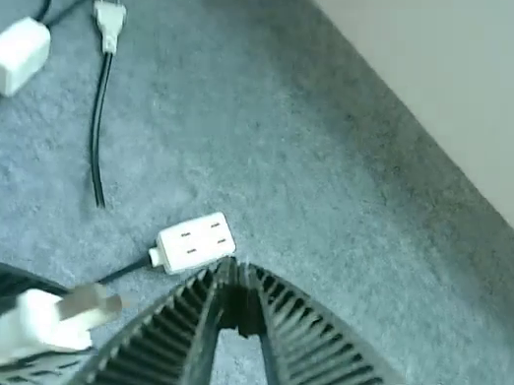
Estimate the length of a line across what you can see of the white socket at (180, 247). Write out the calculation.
Real size ≈ 5.4 cm
Opposite edges: (152, 257), (229, 231)
Apparent size = √((229 - 152)² + (257 - 231)²) = 81 px
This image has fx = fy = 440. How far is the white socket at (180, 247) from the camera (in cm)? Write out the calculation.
Depth = focal length × real size / apparent size = 440 × 5.4 / 81 = 29.3 cm
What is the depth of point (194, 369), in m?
0.083
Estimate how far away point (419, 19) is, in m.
0.403
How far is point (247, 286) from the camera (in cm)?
11.1
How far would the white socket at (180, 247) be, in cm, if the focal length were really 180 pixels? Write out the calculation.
Depth = focal length × real size / apparent size = 180 × 5.4 / 81 = 12.0 cm
